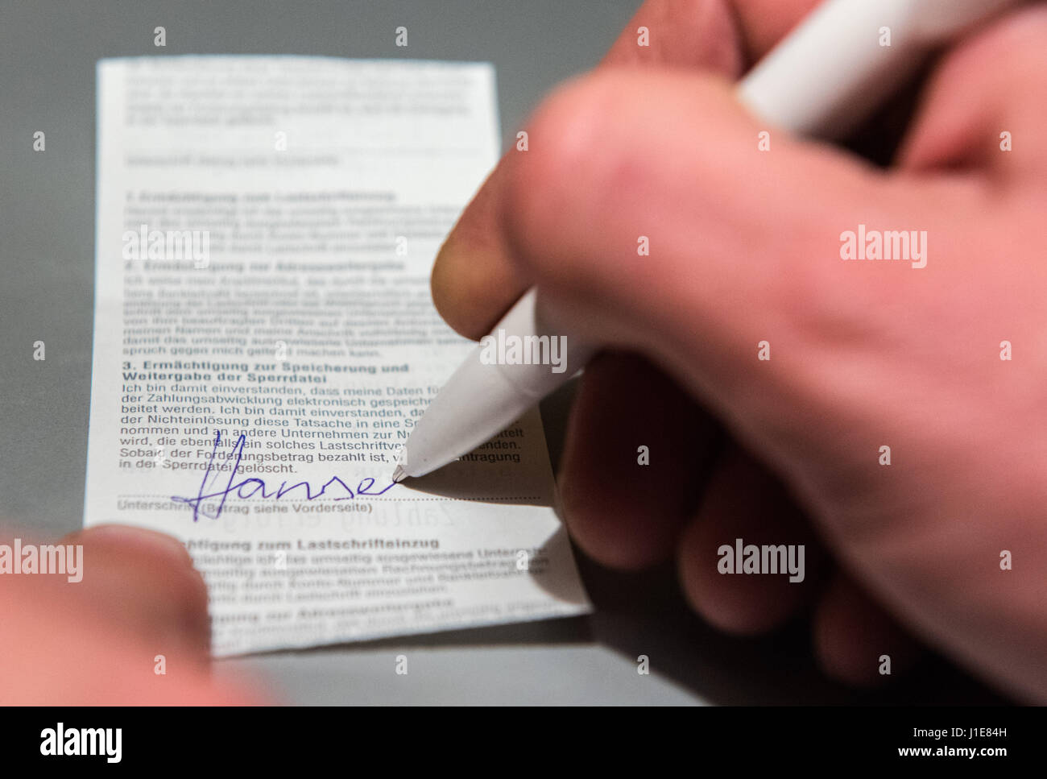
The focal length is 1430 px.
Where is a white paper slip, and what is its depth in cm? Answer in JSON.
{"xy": [302, 350], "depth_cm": 18.5}
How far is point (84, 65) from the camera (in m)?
0.227
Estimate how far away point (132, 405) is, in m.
0.174
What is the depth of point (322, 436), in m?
0.173
